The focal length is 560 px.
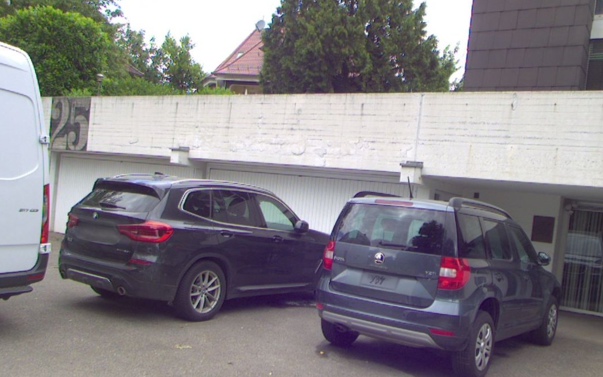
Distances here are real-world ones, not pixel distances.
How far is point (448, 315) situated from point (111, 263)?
3.64 meters

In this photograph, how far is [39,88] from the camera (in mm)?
5606

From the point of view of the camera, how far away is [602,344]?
758 cm

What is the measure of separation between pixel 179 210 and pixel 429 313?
10.4ft

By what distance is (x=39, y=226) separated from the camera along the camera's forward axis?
556 cm

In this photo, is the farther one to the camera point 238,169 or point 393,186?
point 238,169

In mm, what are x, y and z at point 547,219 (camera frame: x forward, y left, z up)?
(10142, -4553, -558)

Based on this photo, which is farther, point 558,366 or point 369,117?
point 369,117

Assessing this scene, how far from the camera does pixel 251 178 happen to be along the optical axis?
1209 centimetres

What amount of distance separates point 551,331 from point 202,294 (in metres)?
4.54

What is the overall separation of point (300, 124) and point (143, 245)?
204 inches

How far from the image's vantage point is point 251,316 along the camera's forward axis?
24.0 ft

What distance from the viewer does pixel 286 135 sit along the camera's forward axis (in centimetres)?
1086

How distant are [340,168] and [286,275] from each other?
2896 millimetres

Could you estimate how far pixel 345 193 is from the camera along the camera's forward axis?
1075cm

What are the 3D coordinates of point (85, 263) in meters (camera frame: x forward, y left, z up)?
(6.48, 2.44, -0.83)

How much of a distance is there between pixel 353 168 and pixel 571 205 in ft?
13.7

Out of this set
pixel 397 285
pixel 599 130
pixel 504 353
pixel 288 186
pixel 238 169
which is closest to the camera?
pixel 397 285

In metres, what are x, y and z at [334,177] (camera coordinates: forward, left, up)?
(10.91, -0.64, 0.19)

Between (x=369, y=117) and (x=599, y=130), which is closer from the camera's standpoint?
(x=599, y=130)

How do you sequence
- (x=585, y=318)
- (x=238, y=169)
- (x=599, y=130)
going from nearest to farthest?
(x=599, y=130) < (x=585, y=318) < (x=238, y=169)

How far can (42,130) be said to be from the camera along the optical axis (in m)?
5.65

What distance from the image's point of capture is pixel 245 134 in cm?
1145
